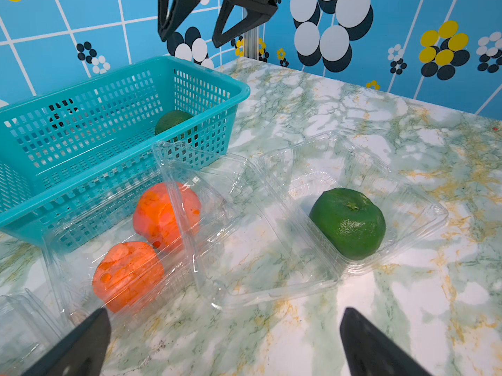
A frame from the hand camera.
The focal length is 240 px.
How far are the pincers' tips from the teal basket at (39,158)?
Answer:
450 millimeters
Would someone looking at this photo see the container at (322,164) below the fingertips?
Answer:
no
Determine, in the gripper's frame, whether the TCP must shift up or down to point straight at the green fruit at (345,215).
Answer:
down
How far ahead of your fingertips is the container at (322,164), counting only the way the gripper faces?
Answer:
292 millimeters
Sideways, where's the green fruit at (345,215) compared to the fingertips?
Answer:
right: 129 millimeters
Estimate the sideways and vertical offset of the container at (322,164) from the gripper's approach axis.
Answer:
right: 163 millimeters and down: 53 millimeters
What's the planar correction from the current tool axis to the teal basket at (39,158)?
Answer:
left: 312 millimeters and down: 54 millimeters
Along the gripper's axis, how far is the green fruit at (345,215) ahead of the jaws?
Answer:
143 millimeters
